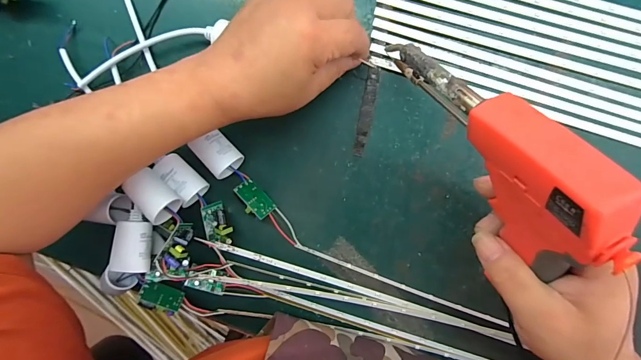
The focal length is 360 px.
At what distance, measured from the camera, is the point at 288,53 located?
0.225 meters

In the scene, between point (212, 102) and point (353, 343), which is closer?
point (212, 102)

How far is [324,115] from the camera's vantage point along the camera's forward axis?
31.3 centimetres

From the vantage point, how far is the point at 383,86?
0.992 feet

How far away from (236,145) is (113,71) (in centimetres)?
13.4

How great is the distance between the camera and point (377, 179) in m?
0.311

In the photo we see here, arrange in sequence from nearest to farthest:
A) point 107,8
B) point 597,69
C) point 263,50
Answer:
1. point 263,50
2. point 597,69
3. point 107,8

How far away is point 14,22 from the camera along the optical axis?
348 mm

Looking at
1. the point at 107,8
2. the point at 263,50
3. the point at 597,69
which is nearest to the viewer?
the point at 263,50

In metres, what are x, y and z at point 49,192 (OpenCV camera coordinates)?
(-0.179, 0.008, 0.235)

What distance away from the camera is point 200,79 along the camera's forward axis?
0.770ft

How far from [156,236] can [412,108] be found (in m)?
0.259

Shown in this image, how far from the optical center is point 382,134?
306 mm

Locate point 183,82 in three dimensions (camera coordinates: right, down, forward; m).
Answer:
(-0.090, -0.064, 0.233)

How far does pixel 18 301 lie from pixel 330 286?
221mm

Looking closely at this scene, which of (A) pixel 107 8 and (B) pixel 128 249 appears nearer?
(B) pixel 128 249

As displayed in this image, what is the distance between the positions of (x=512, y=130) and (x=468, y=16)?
0.155 m

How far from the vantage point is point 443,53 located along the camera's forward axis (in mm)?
291

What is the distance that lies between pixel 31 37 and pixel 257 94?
0.921 ft

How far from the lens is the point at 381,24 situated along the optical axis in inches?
11.49

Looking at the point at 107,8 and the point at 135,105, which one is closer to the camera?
the point at 135,105

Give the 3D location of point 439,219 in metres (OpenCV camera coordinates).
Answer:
(0.103, 0.034, 0.307)

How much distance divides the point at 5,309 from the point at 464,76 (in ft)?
1.165
